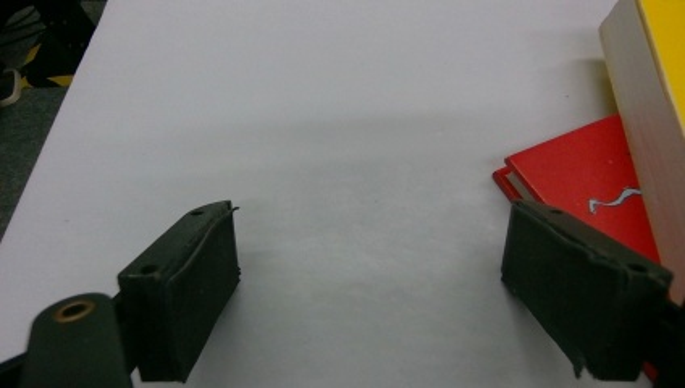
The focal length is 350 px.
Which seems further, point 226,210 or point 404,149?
point 404,149

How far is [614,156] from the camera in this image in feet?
0.347

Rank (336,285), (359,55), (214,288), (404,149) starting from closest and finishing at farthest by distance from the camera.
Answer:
(214,288)
(336,285)
(404,149)
(359,55)

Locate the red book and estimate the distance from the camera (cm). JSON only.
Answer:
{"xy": [582, 173], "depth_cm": 10.3}

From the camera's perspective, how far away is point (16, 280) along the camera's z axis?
10.4 cm

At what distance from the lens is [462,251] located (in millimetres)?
105

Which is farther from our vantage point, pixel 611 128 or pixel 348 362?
pixel 611 128

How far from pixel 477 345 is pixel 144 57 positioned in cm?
17.2

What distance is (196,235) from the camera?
7.2 centimetres

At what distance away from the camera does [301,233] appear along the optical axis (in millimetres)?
109

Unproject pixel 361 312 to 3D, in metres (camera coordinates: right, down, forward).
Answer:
(0.005, 0.033, 0.097)

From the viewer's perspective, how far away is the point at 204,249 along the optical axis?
7.2 cm

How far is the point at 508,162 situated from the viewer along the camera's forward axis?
0.353ft

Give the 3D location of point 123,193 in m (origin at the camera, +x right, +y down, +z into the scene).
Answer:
(-0.074, 0.000, 0.118)

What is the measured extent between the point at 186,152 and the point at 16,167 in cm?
113.9

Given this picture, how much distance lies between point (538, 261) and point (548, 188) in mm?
35

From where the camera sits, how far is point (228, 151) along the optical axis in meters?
0.127

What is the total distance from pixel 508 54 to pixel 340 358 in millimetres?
138
